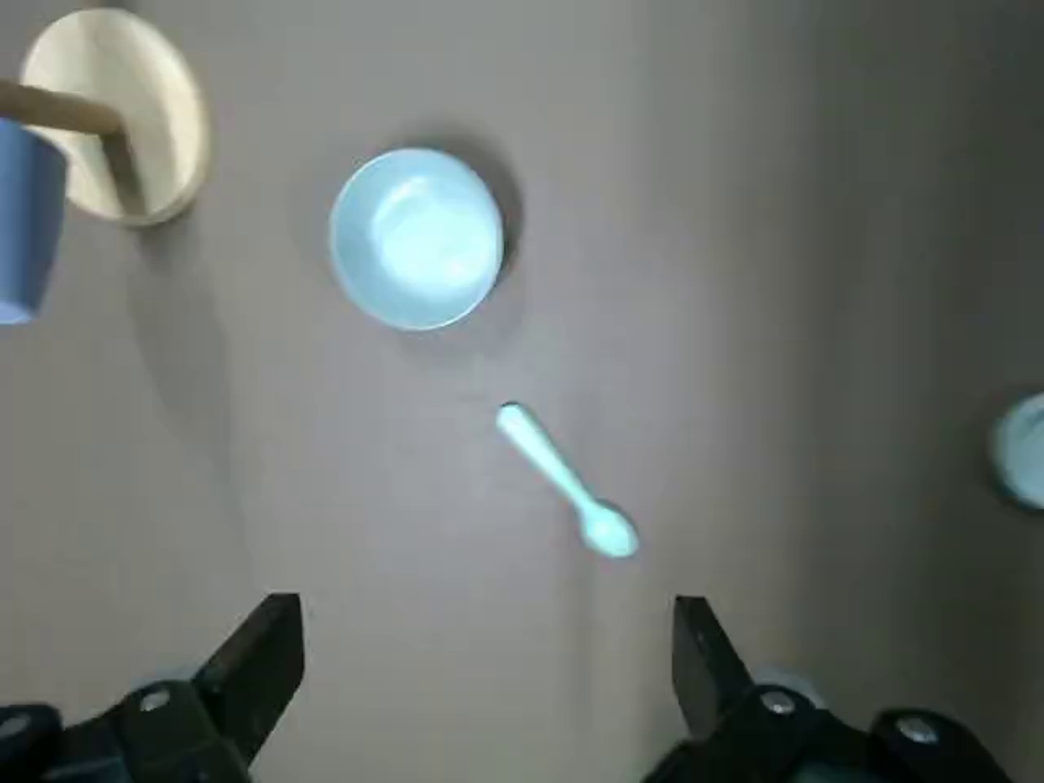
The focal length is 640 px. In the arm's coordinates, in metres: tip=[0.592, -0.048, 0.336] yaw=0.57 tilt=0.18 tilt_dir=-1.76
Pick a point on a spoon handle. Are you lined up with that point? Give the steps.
Spoon handle: at (516, 423)
Going straight down, the gripper lands at: (578, 351)
Gap right in the picture ≈ -0.049 m
Gap up in the picture ≈ -0.058 m
Picture right, in the arm's axes = (cos(yaw), sin(yaw)) = (cos(0.57), sin(0.57)) = (0.842, 0.540)
Picture up, in the arm's axes = (-sin(yaw), cos(yaw)) = (-0.540, 0.842)
Move = gap right · picture right + gap up · picture up = -0.049 · (0.842, 0.540) + (-0.058) · (-0.540, 0.842) = (-0.010, -0.075) m
Target = tip + move = (0.592, -0.048) + (-0.010, -0.075) = (0.582, -0.123) m
Length of the move = √((-0.010)² + (-0.075)²) = 0.076 m
Lined up (within 0.02 m)? 0.076 ≥ 0.02, so no
